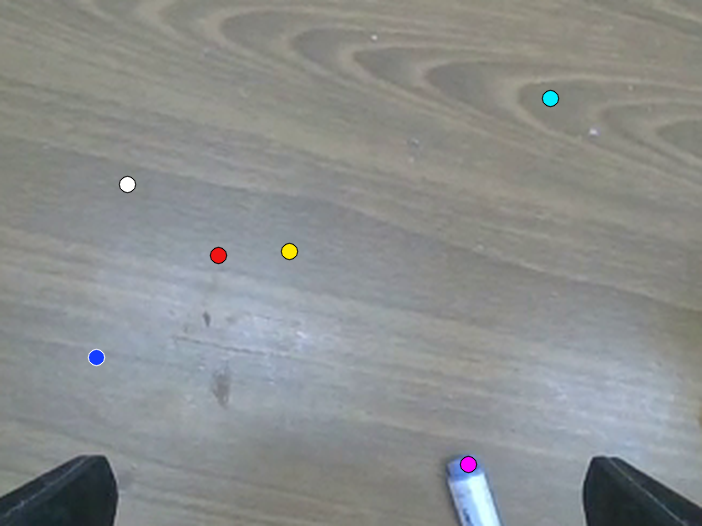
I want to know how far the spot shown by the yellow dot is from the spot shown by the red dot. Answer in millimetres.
Close to 25 millimetres.
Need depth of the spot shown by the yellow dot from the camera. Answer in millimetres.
Around 309 millimetres.
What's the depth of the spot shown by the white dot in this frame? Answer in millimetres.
308 millimetres or so.
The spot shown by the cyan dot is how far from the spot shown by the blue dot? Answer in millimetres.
Approximately 194 millimetres.
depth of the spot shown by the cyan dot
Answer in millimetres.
The depth is 329 millimetres.
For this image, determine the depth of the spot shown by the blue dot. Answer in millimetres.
Depth: 296 millimetres.
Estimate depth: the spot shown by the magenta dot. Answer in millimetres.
The camera is 294 millimetres from the spot shown by the magenta dot.
